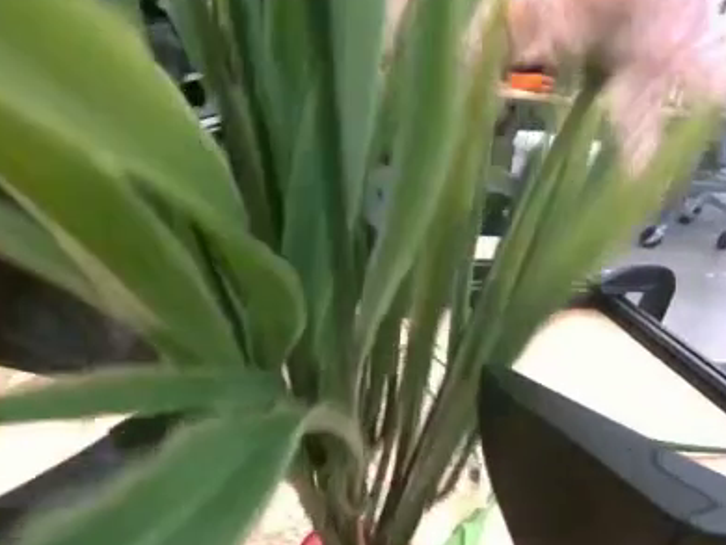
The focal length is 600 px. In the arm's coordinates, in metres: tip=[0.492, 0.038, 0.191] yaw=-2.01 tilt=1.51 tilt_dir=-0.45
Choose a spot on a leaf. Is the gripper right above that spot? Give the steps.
Leaf: at (151, 529)
Going straight down, the gripper lands at: (365, 382)
Gap right in the picture ≈ -0.028 m
Gap up in the picture ≈ -0.047 m
Picture right, in the arm's axes = (cos(yaw), sin(yaw)) = (cos(-2.01), sin(-2.01)) = (-0.425, -0.905)
Picture up, in the arm's axes = (-sin(yaw), cos(yaw)) = (0.905, -0.425)
Move = gap right · picture right + gap up · picture up = -0.028 · (-0.425, -0.905) + (-0.047) · (0.905, -0.425) = (-0.031, 0.045) m
Goal = tip + move = (0.492, 0.038) + (-0.031, 0.045) = (0.461, 0.083) m
Length of the move = √((-0.031)² + 0.045²) = 0.055 m
Lined up (within 0.02 m)? 0.055 ≥ 0.02, so no
